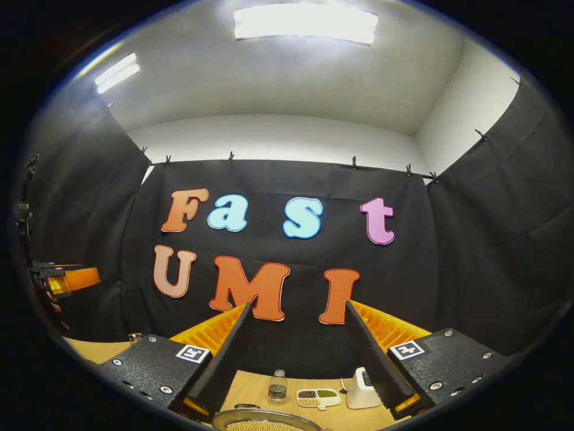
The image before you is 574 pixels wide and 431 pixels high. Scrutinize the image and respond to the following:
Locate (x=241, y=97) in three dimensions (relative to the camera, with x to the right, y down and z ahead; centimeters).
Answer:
(-55.5, -159.5, 182.1)

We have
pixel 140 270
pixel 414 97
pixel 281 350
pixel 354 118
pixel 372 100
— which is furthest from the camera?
pixel 354 118

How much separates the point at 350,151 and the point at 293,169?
1146 millimetres

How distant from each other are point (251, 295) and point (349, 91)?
218.4 cm

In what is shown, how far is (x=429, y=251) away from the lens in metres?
0.69

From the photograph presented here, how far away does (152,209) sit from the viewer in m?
0.86

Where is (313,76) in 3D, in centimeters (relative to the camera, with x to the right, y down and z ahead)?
(24.3, -159.3, 143.1)

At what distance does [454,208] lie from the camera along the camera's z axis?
63.6 cm

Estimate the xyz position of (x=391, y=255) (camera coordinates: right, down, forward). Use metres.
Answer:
(0.460, 0.198, 0.735)

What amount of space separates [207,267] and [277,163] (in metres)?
0.69

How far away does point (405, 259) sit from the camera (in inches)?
28.00

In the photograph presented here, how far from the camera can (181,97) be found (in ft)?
5.54

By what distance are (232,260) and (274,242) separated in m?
0.20

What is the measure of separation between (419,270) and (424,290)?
0.351 ft

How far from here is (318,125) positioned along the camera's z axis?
6.509ft

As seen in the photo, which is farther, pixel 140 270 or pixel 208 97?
pixel 208 97

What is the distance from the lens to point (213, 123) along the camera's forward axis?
1986 millimetres

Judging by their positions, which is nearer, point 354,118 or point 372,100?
point 372,100

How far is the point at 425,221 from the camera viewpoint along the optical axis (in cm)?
75.5

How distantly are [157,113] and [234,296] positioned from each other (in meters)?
2.90

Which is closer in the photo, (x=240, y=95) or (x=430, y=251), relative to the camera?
(x=430, y=251)

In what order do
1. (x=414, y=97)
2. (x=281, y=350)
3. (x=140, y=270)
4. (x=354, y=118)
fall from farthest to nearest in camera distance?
1. (x=354, y=118)
2. (x=414, y=97)
3. (x=140, y=270)
4. (x=281, y=350)
